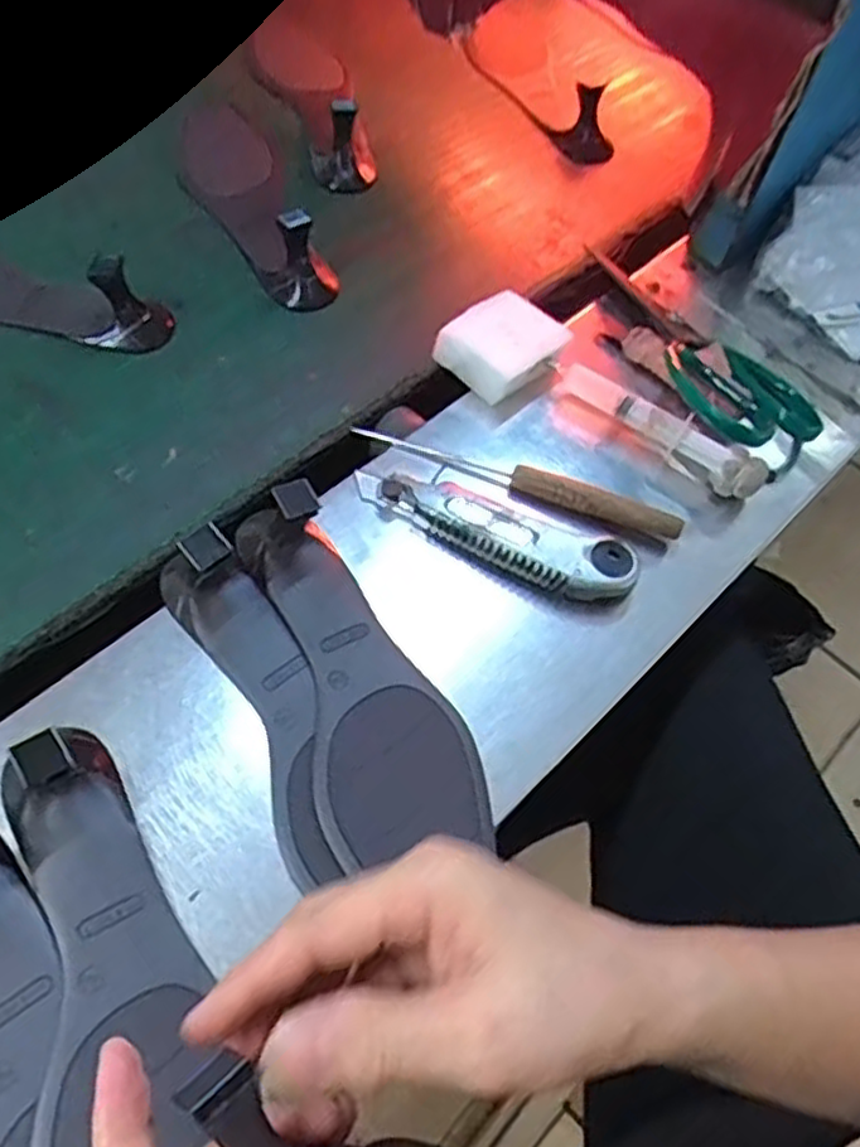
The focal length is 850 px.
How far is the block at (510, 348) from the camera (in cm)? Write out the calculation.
Edge pixels: (534, 304), (462, 383)
Actual size parallel to the image plane: about 6.7 cm
Apparent size = sqrt((534 - 462)^2 + (383 - 304)^2) = 107 px
Distance = focal length * actual size / apparent size = 850 * 6.7 / 107 = 53.2 cm
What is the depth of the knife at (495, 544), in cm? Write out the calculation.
Edge pixels: (356, 487), (636, 584)
Actual size parallel to the image plane: about 16.5 cm
Apparent size = sqrt((636 - 356)^2 + (584 - 487)^2) = 296 px
Distance = focal length * actual size / apparent size = 850 * 16.5 / 296 = 47.4 cm
